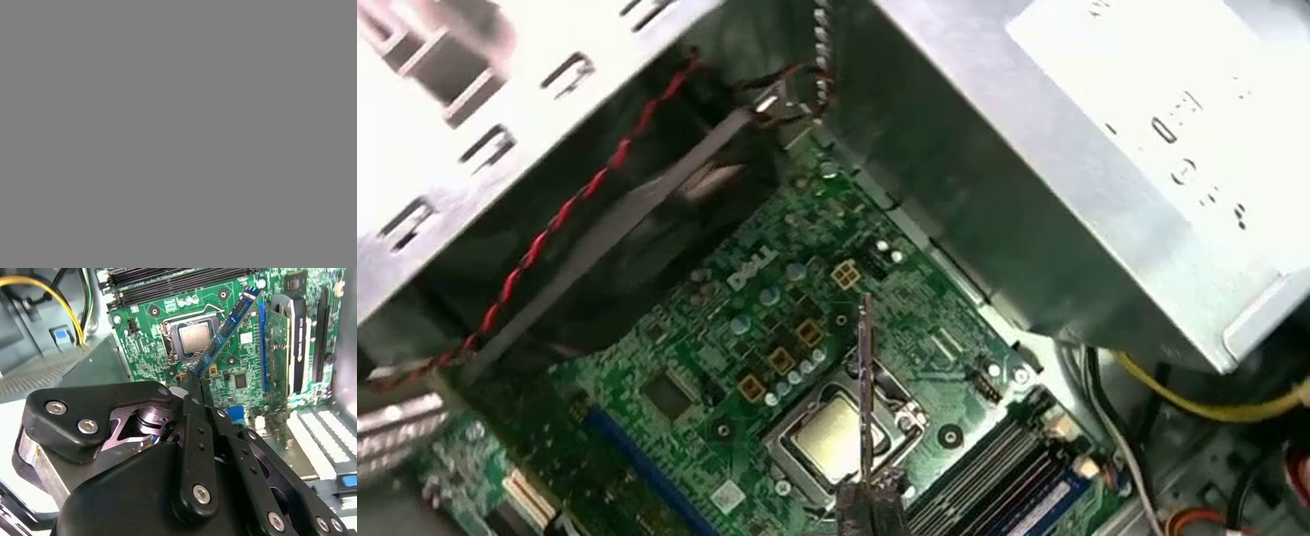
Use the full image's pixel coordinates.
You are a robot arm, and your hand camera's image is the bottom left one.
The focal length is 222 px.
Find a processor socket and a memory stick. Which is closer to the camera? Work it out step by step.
Processor socket: pixel (192, 338), depth ≈ 25.0 cm
Memory stick: pixel (226, 330), depth ≈ 17.5 cm
Depths: 17.5 < 25.0
Answer: memory stick
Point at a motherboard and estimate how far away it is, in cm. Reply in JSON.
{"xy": [151, 318], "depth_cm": 24.5}
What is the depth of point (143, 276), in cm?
21.8
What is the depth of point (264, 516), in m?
0.067
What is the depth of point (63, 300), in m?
0.208
